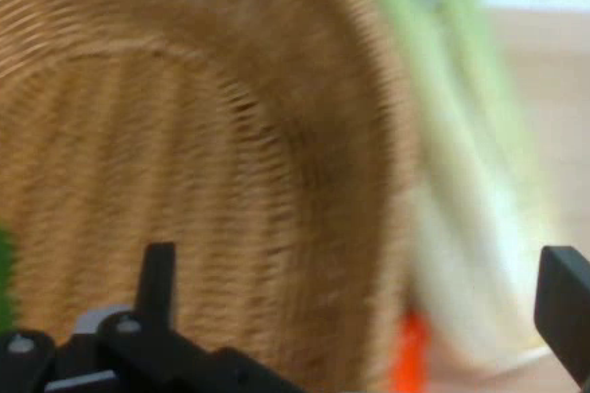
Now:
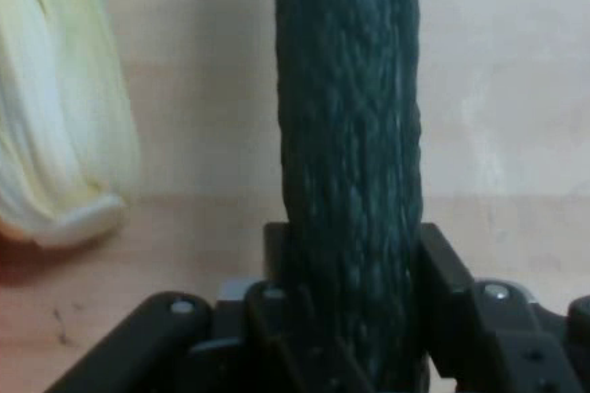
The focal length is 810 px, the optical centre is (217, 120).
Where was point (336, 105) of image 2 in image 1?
out of view
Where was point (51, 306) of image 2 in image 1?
out of view
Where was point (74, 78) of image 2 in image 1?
[533, 232]
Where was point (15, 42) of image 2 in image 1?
[484, 195]
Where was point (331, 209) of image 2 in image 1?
out of view
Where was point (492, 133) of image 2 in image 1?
out of view
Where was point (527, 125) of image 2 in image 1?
out of view
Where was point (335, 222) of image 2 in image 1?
out of view
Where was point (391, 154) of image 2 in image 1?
out of view
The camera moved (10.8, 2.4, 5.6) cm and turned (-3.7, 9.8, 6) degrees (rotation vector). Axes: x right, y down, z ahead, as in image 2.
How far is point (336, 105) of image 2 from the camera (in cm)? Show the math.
Same point in image 1: out of view, so can't triangulate
Estimated depth ≈ 16.5 cm
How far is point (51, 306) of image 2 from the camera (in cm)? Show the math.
Same point in image 1: out of view, so can't triangulate
Estimated depth ≈ 26.8 cm
